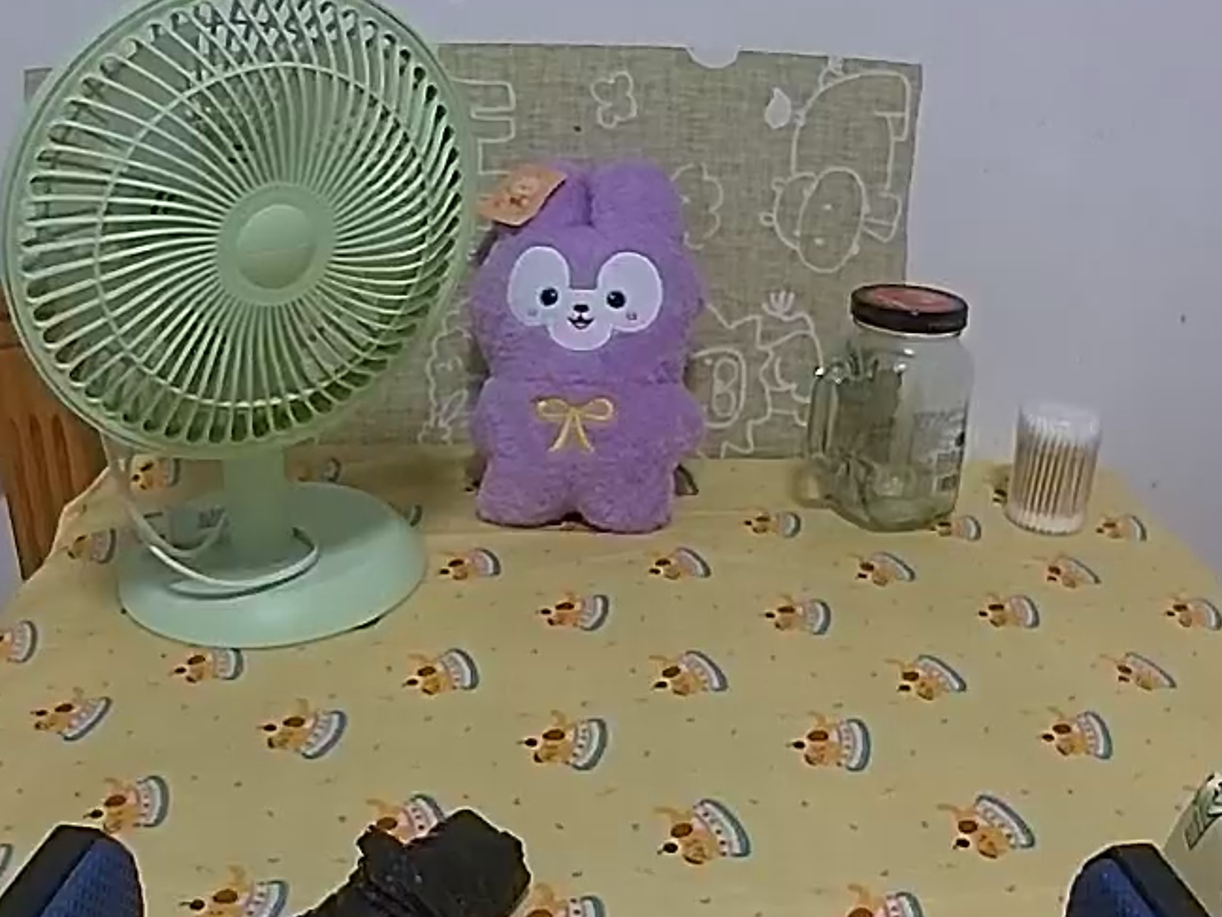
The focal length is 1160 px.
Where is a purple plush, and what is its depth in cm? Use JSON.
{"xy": [592, 294], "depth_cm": 66.8}
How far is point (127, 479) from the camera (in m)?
0.739
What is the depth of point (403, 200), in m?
0.491
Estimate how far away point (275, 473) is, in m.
0.602
